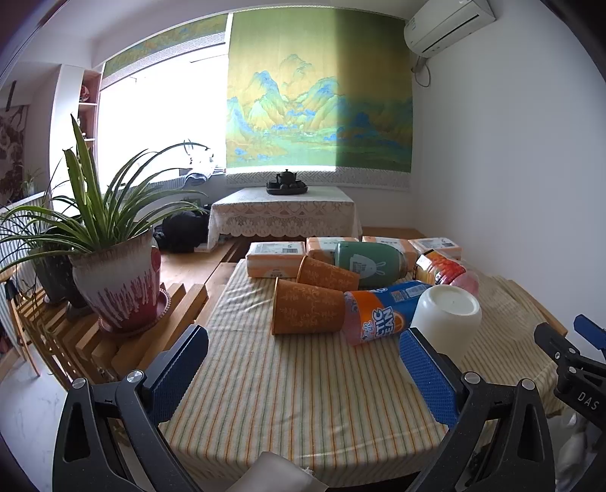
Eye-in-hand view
> I'd like the distance from the camera to the potted plant at (x=113, y=273). (in centimetres) Return JSON.
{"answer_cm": 23}
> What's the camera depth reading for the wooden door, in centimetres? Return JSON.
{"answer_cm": null}
> From this vantage point, how far off is the point at (x=165, y=145), in centimetres? Return JSON.
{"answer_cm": 171}
